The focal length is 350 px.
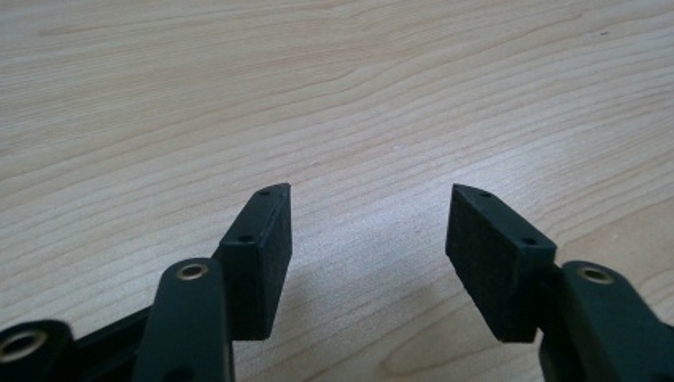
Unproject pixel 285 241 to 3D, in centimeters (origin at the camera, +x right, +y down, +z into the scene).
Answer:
(-1.4, 1.4, 9.4)

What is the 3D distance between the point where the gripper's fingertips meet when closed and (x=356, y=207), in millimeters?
22

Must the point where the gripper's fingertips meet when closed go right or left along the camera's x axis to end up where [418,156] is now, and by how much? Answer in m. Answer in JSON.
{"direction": "right", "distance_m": 0.026}

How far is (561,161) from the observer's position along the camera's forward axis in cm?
15.0

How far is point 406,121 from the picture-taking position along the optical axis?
16.1 centimetres

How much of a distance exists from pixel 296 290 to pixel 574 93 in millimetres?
169

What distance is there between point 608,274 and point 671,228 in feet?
0.338

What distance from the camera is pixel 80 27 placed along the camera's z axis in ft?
0.650

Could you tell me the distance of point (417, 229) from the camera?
130 mm

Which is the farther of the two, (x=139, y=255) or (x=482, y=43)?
(x=482, y=43)

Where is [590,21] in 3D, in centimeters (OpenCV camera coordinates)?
(15.7, -10.5, 21.3)

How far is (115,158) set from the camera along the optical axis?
0.146m

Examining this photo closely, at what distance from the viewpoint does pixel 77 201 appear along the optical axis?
134mm

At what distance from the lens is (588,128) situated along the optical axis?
0.161 m

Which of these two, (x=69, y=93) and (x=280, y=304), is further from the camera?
(x=69, y=93)

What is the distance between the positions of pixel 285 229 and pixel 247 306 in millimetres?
25

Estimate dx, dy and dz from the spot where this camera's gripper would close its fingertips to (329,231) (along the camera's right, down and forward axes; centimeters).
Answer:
(-1.2, 0.8, 1.6)

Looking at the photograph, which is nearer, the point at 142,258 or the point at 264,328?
the point at 264,328

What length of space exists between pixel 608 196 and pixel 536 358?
0.077 meters

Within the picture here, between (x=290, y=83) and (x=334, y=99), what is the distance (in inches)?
1.00

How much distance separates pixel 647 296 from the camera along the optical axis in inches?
4.61

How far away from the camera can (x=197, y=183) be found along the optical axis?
140 millimetres

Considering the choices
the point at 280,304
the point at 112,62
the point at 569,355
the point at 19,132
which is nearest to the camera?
the point at 569,355

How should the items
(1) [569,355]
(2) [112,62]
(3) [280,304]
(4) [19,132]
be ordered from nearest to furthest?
(1) [569,355]
(3) [280,304]
(4) [19,132]
(2) [112,62]

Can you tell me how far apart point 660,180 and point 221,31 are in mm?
228

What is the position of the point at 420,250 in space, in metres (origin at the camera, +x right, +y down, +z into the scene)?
(0.030, 0.022, 0.126)

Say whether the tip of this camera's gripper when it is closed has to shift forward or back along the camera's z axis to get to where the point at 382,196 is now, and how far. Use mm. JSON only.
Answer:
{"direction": "forward", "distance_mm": 25}
